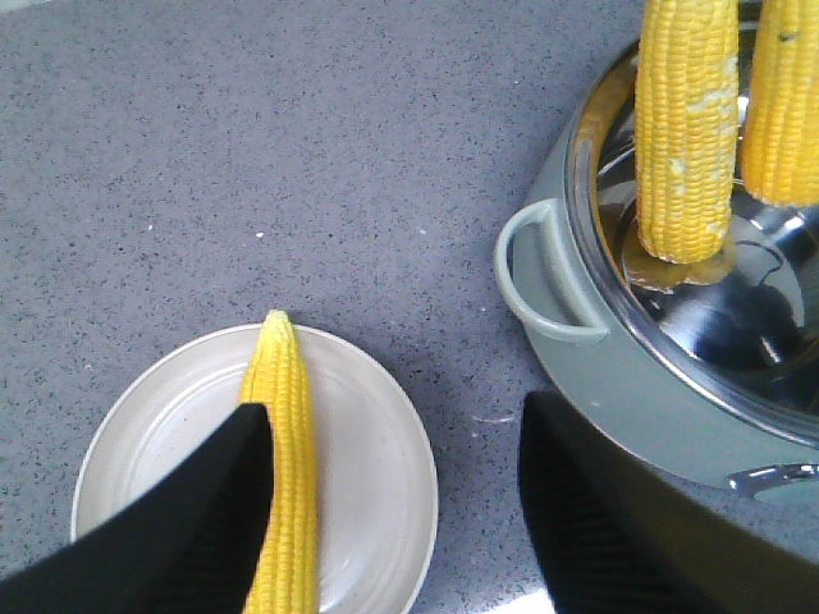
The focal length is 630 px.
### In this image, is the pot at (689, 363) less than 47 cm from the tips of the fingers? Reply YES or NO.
YES

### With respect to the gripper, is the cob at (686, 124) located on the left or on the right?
Right!

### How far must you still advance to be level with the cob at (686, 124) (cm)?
Estimated 21.0 cm.

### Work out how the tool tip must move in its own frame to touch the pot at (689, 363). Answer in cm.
The hand-frame displacement from the fingertips to the pot at (689, 363) is 12.8 cm right, 6.1 cm down and 13.6 cm forward.

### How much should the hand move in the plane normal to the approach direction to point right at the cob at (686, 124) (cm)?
Move the gripper 14.5 cm right and 3.0 cm up.

